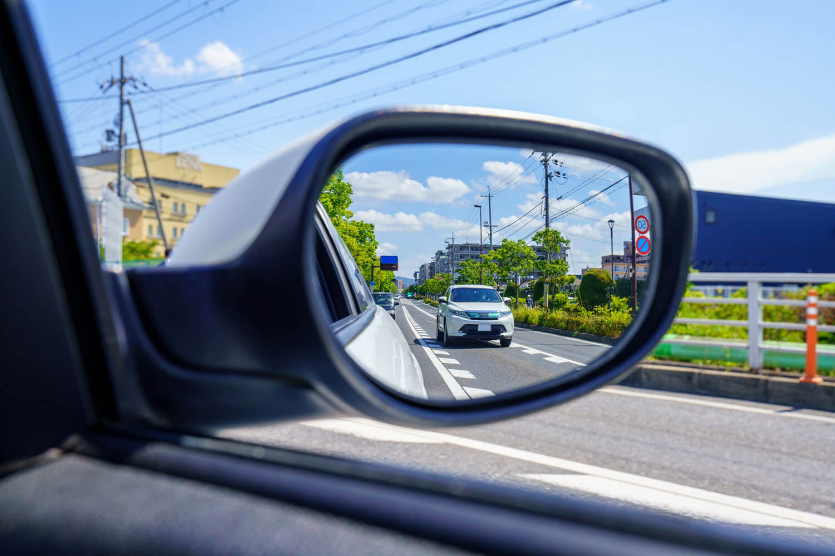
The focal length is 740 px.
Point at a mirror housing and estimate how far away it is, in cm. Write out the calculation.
Location: (276, 256)
Edge pixels: (122, 352), (689, 198)
Size in the image = sqrt((689 - 122)^2 + (352 - 198)^2) = 588 px
Physical size ≈ 25.0 cm
Distance = focal length * physical size / size in the image = 740 * 25.0 / 588 = 31.5 cm
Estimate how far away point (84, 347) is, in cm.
32.7
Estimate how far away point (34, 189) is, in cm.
32.6
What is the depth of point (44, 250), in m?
0.327
